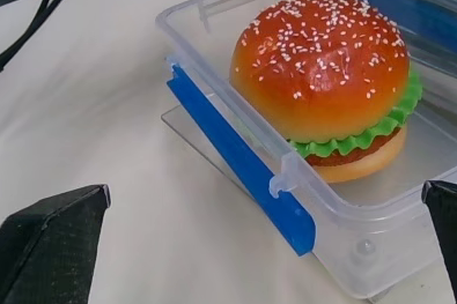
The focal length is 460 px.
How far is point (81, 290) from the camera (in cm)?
8.5
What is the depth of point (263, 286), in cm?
23.5
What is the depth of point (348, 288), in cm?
21.5
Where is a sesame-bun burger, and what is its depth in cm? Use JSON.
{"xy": [319, 62], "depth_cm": 21.1}
